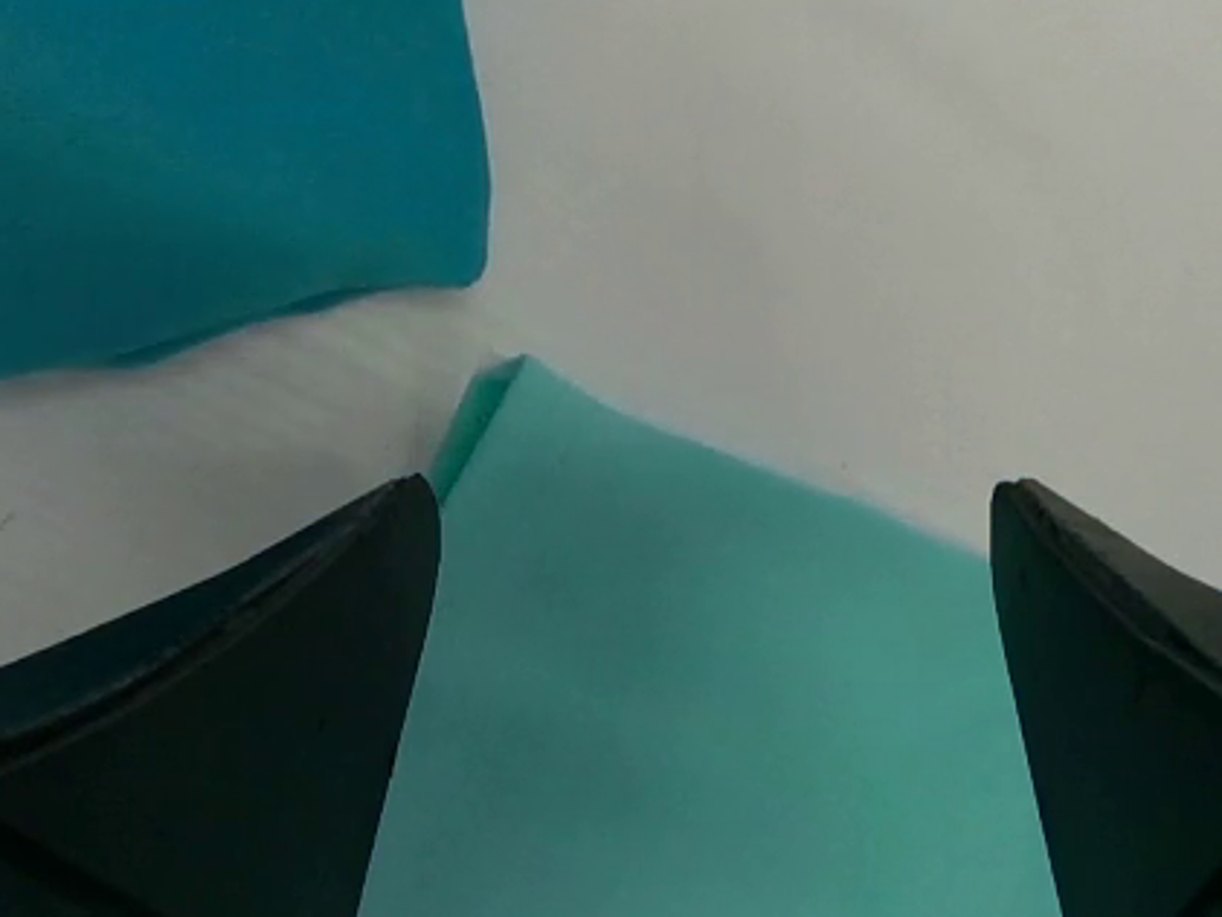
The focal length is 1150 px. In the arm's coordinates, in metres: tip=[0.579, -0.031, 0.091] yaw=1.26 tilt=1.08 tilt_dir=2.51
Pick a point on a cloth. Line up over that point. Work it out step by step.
Cloth: at (36, 195)
Where the gripper would land: (543, 497)
Offset right in the picture ≈ -0.080 m
Offset up in the picture ≈ 0.037 m
Picture right, in the arm's axes = (cos(yaw), sin(yaw)) = (cos(1.26), sin(1.26)) = (0.306, 0.952)
Picture up, in the arm's axes = (-sin(yaw), cos(yaw)) = (-0.952, 0.306)
Move = offset right × picture right + offset up × picture up = -0.080 × (0.306, 0.952) + 0.037 × (-0.952, 0.306) = (-0.060, -0.065) m
Target = tip + move = (0.579, -0.031) + (-0.060, -0.065) = (0.519, -0.096) m
Length of the move = √((-0.060)² + (-0.065)²) = 0.088 m
Lined up already (within 0.02 m)? 0.088 ≥ 0.02, so no
